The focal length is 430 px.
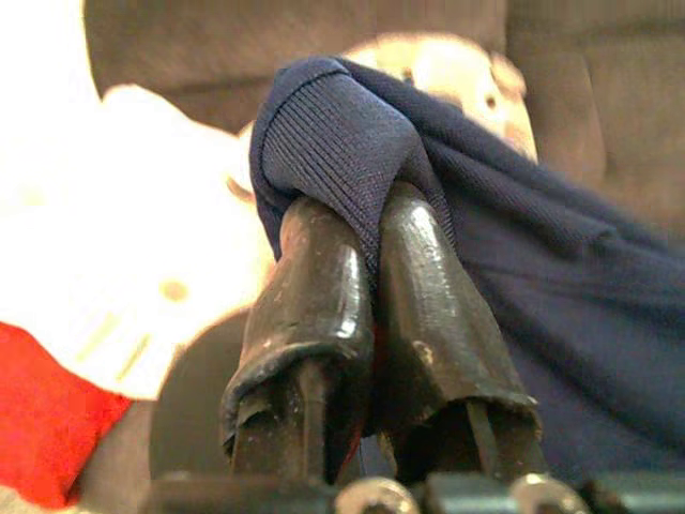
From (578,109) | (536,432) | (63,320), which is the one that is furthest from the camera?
(578,109)

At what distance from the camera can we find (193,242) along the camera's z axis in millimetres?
603

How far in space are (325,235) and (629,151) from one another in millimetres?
758

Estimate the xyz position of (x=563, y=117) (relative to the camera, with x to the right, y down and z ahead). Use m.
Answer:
(0.349, -0.210, 0.682)

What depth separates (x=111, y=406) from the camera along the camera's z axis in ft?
1.980

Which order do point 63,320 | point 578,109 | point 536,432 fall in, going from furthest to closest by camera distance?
point 578,109 → point 63,320 → point 536,432

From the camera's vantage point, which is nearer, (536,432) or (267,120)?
(536,432)

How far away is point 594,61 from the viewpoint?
660mm

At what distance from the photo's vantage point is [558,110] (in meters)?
0.684

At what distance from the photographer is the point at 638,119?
0.647 meters

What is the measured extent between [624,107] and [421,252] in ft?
2.473

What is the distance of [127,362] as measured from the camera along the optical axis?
0.553 metres

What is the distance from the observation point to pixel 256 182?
3.43 inches

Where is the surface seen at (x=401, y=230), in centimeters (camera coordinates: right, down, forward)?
(0.9, -0.3, 6.4)

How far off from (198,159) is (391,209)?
64.2cm

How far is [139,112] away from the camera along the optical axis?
668 mm

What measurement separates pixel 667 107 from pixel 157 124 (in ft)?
2.479

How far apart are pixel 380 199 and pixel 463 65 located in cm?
62.0

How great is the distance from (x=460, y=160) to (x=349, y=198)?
4.2 cm

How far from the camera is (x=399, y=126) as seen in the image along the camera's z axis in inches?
3.16

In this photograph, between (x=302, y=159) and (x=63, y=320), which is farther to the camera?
(x=63, y=320)

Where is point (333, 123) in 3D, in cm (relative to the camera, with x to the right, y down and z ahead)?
(-0.2, -2.2, 7.6)
